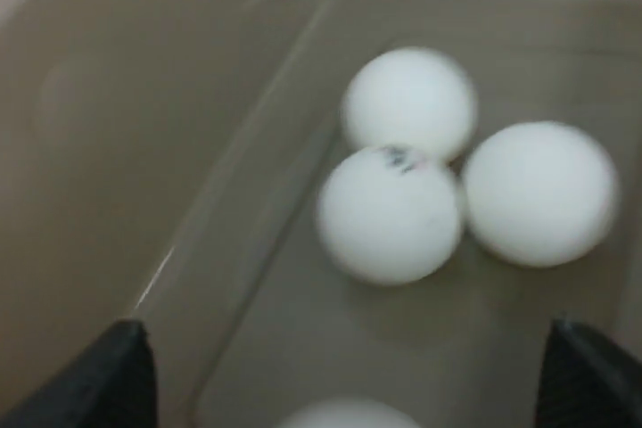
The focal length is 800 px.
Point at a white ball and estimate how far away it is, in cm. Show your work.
Pixel: (540, 176)
Edges: (468, 203), (618, 185)
Size in pixels = √((618 - 468)² + (203 - 185)²) = 151 px
Real size ≈ 4.2 cm
Depth = focal length × real size / size in pixels = 800 × 4.2 / 151 = 22.3 cm
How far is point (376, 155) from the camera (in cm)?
24.0
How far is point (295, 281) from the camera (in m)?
0.262
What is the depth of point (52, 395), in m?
0.093
